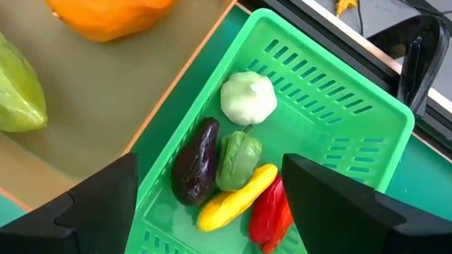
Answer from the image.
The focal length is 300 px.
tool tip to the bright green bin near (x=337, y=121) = 0.135 m.
